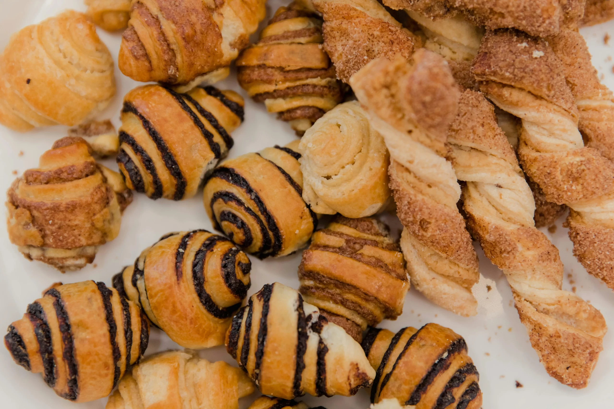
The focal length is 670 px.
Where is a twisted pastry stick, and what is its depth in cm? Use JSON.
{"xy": [521, 245], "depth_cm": 24.9}
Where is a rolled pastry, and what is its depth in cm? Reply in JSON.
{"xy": [295, 348], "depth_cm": 23.7}
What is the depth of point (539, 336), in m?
0.255
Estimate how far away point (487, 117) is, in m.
0.248
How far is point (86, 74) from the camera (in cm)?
26.1
